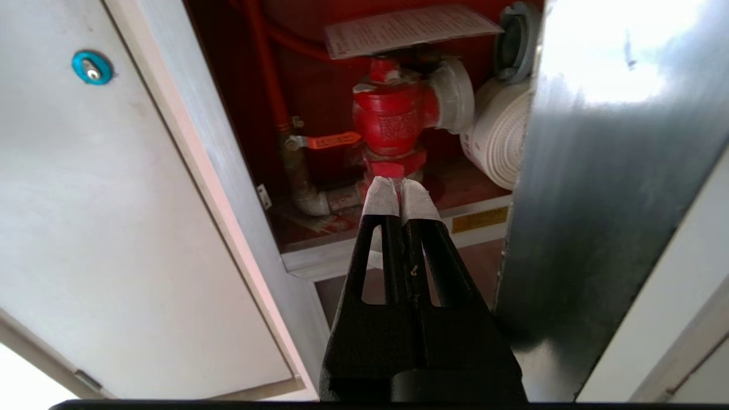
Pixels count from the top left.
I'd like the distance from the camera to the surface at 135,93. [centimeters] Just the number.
57.8

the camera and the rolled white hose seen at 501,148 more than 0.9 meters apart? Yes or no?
no

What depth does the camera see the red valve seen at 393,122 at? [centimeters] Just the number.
49.6

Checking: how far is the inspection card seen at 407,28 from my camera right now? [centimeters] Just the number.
44.6

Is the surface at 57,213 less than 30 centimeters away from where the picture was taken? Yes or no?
no

